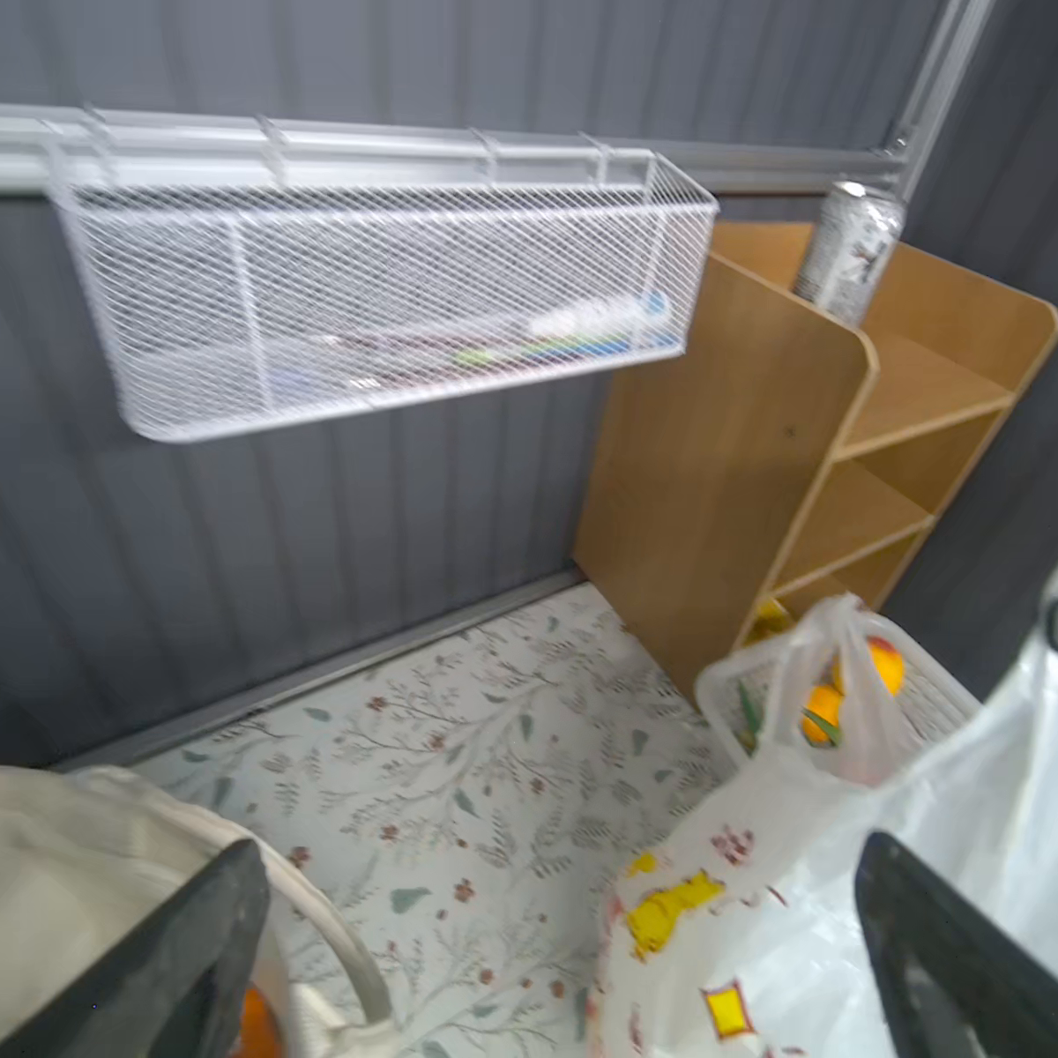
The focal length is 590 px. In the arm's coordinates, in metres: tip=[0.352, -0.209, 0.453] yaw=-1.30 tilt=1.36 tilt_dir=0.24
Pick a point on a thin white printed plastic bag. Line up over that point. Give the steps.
Thin white printed plastic bag: pixel (1029, 777)
Where the gripper would land: below the image
Error right in the image ≈ 0.166 m
Error up in the image ≈ 0.061 m
Image right, in the arm's axes = (cos(yaw), sin(yaw)) = (cos(-1.30), sin(-1.30)) = (0.267, -0.964)
Image up, in the arm's axes = (-sin(yaw), cos(yaw)) = (0.964, 0.267)
Move = error right × image right + error up × image up = 0.166 × (0.267, -0.964) + 0.061 × (0.964, 0.267) = (0.103, -0.144) m
Target = tip + move = (0.352, -0.209) + (0.103, -0.144) = (0.455, -0.353) m
Length of the move = √(0.103² + (-0.144)²) = 0.177 m
Already lined up (within 0.02 m)? 0.177 ≥ 0.02, so no
